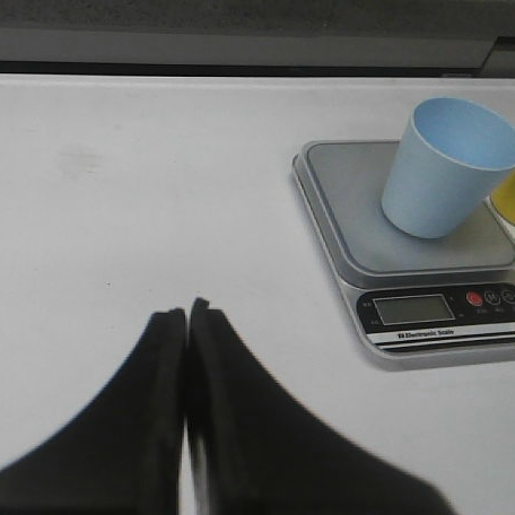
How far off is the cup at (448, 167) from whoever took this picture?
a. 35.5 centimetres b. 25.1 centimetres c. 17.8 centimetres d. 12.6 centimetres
a

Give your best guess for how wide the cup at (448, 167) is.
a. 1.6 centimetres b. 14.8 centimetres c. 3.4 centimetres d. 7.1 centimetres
d

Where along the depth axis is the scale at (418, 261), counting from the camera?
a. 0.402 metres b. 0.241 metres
a

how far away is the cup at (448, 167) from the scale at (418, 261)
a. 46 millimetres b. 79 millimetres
b

